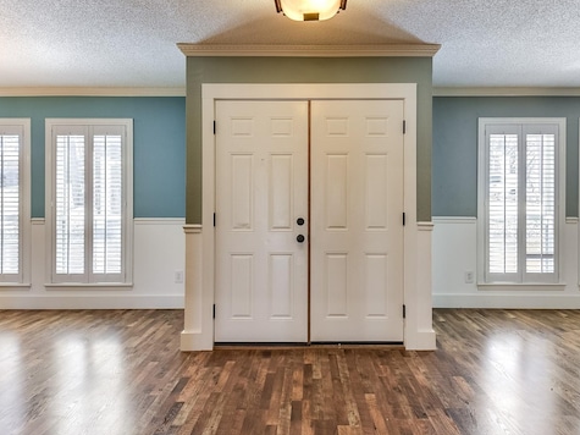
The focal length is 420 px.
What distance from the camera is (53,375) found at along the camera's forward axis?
3.11 metres

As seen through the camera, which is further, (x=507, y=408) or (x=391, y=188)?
(x=391, y=188)

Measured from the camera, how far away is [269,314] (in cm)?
361

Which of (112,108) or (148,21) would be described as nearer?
(148,21)

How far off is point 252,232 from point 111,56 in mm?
2054

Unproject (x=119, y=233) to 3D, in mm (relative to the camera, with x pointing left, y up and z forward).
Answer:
(1965, -184, 4938)

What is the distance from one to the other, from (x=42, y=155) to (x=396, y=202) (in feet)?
13.4

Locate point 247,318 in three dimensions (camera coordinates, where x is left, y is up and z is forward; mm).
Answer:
(357, -853, 3611)

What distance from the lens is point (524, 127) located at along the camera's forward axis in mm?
4679

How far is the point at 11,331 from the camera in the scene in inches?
163

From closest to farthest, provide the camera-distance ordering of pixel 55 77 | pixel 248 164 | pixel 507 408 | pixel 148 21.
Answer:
pixel 507 408, pixel 148 21, pixel 248 164, pixel 55 77

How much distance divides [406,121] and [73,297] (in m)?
4.16

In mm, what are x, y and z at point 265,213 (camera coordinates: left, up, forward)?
(204, 40, 3602)

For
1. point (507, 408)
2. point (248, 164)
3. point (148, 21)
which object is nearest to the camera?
point (507, 408)

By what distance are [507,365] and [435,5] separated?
2666 mm

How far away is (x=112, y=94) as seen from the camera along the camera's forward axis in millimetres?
4937

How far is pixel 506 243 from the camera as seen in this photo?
4.72 m

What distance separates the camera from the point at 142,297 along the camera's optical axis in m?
4.98

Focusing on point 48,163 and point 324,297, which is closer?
point 324,297

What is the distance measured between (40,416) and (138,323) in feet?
6.20

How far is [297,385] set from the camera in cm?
285

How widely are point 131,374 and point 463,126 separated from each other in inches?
165

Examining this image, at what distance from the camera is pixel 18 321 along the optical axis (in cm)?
449
